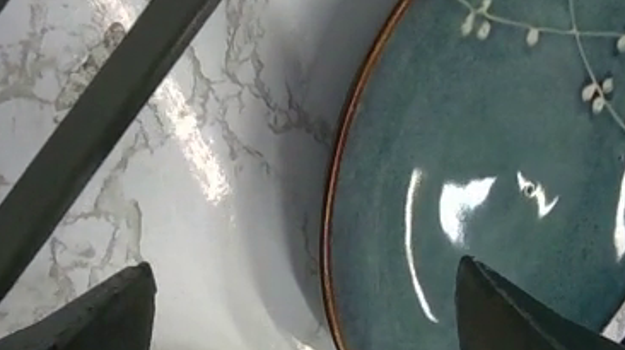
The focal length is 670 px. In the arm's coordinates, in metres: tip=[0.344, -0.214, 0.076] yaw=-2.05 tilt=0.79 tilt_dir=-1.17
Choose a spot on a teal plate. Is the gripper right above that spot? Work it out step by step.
Teal plate: pixel (516, 127)
Spot straight below the gripper: (187, 199)
Offset right in the picture: about 0.138 m
Offset up in the picture: about 0.008 m
Picture right, in the arm's axes = (cos(yaw), sin(yaw)) = (cos(-2.05), sin(-2.05)) = (-0.461, -0.887)
Picture up, in the arm's axes = (-sin(yaw), cos(yaw)) = (0.887, -0.461)
Move = offset right * picture right + offset up * picture up = 0.138 * (-0.461, -0.887) + 0.008 * (0.887, -0.461) = (-0.057, -0.126) m
Goal = tip + move = (0.344, -0.214) + (-0.057, -0.126) = (0.287, -0.340) m
Distance to move = sqrt((-0.057)^2 + (-0.126)^2) = 0.138 m
Lined up (within 0.02 m)? 0.138 >= 0.02, so no
